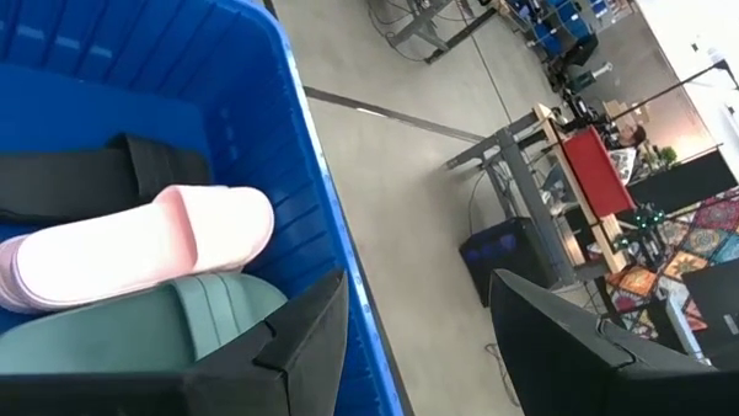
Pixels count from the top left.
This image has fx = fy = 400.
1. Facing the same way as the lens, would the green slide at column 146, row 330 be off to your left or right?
left
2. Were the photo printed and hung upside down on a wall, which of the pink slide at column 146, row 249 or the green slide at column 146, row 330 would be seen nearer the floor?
the pink slide
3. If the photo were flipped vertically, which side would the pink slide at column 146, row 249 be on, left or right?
left
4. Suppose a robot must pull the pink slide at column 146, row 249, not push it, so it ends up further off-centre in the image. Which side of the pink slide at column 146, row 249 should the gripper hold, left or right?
left
